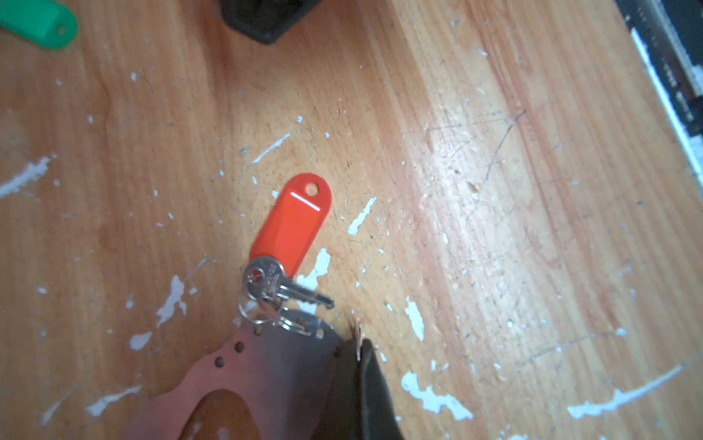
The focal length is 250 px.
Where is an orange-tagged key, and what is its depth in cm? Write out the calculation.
Position in the image: (298, 213)
Opposite edges: (275, 258), (318, 176)
Size in pixels = √((318 - 275)² + (258 - 176)²) = 93 px
Physical size ≈ 3.9 cm
Distance = focal length × physical size / size in pixels = 250 × 3.9 / 93 = 10.5 cm
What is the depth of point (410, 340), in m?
0.104
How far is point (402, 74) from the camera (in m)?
0.117
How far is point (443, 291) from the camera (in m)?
0.106
